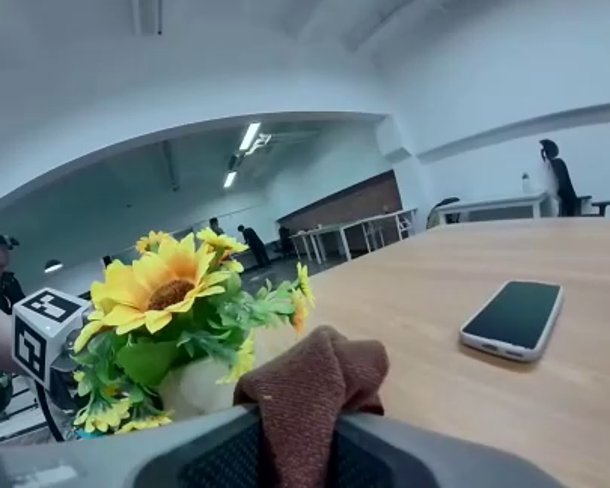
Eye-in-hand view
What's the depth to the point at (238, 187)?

226.3 in

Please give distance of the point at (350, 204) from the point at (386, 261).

159.2 in

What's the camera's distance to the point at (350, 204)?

177.8 in

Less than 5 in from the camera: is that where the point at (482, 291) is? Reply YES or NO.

NO

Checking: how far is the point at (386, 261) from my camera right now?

24.2 in

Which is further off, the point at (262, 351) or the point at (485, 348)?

the point at (262, 351)

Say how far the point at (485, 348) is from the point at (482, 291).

5.9 in

